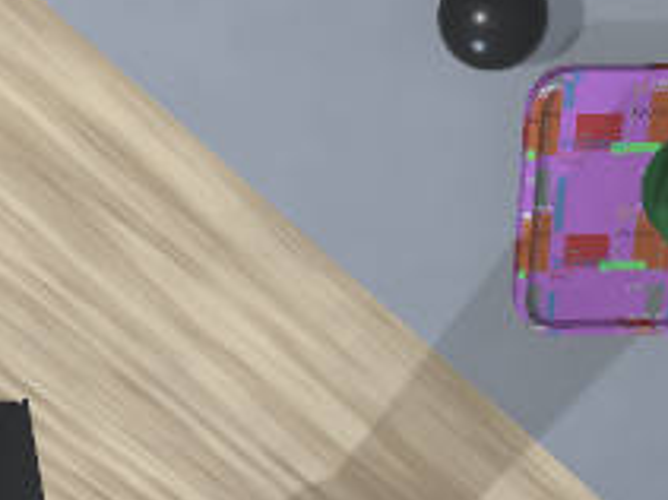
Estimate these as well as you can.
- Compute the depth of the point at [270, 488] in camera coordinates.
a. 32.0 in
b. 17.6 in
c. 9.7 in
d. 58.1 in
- b
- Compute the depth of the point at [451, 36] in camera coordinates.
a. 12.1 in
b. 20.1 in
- a
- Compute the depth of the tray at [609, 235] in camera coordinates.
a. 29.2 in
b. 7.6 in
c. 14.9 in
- c
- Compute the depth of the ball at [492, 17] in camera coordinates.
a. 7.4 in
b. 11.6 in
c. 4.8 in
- b
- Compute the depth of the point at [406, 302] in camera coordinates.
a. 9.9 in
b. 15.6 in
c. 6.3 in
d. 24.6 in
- b
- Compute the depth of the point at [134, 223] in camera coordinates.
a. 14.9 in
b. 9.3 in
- a
